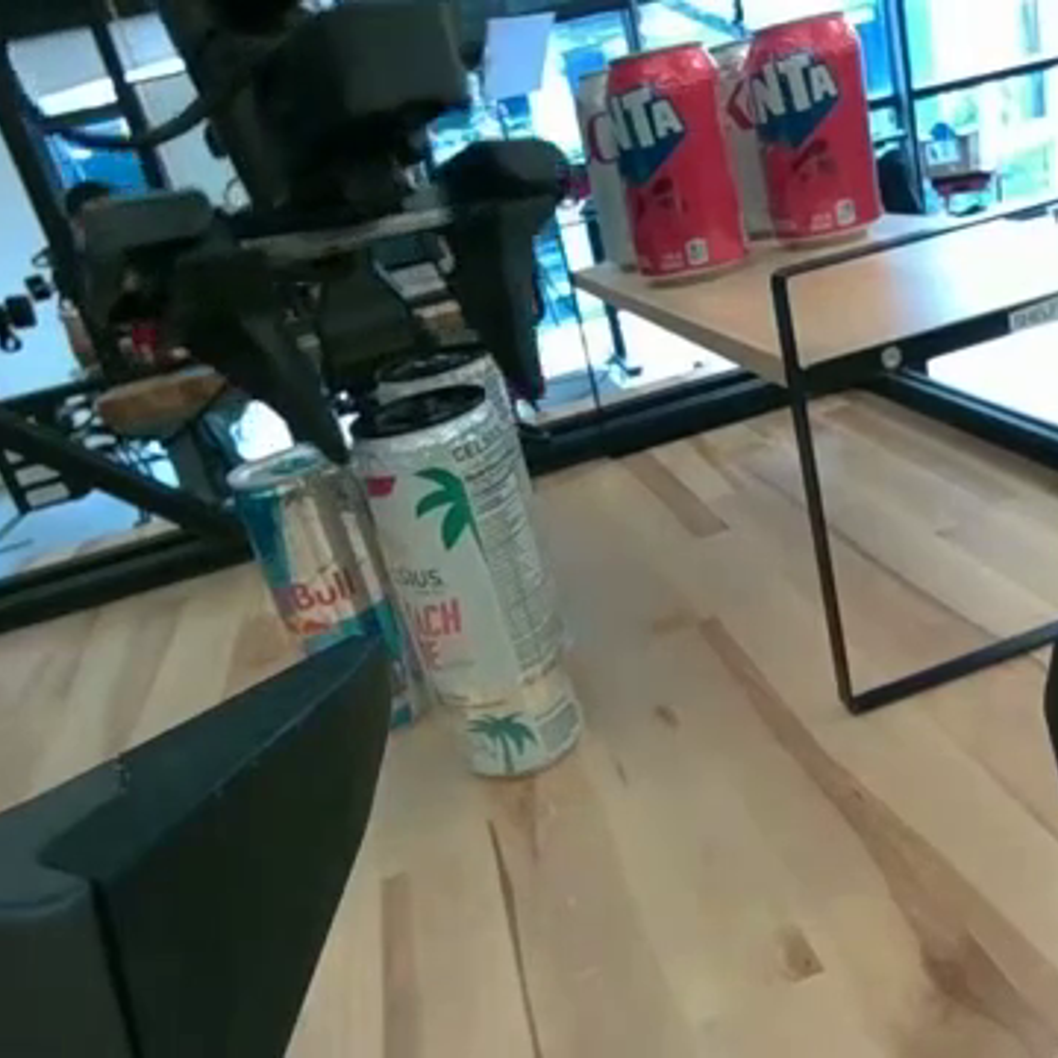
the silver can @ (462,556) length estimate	16.2cm
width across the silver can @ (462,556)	5.7cm
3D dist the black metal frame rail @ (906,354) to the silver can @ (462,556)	17.7cm
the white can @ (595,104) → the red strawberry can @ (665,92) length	5.6cm
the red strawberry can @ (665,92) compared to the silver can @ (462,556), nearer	the silver can
